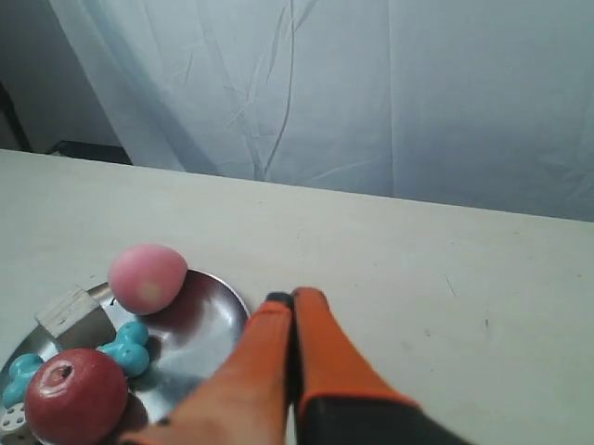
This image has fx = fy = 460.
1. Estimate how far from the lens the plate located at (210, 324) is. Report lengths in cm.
Approximately 49.4 cm.
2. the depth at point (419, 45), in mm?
Approximately 613 mm.
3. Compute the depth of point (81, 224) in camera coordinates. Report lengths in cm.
Approximately 68.5 cm.
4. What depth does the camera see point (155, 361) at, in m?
Approximately 0.465 m.
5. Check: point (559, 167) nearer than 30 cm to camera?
No.
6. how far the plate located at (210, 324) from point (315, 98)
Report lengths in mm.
Approximately 408 mm.
